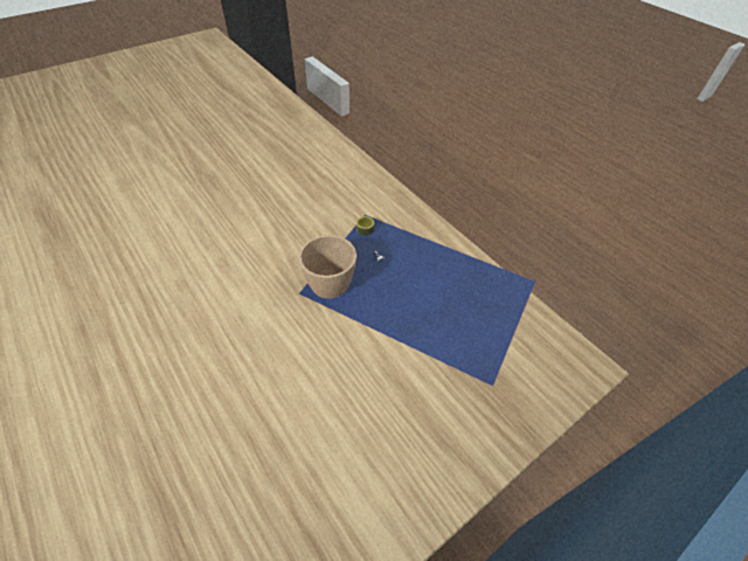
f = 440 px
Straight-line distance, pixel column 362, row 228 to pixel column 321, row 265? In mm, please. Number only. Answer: 119
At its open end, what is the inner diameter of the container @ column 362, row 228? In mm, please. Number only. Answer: 28
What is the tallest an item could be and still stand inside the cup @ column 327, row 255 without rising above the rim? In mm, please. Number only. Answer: 72
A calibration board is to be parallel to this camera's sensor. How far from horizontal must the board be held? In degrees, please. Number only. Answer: 39
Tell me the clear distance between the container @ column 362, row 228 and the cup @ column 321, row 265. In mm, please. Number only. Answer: 93
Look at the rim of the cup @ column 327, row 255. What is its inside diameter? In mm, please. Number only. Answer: 88
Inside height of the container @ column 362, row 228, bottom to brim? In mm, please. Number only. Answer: 15
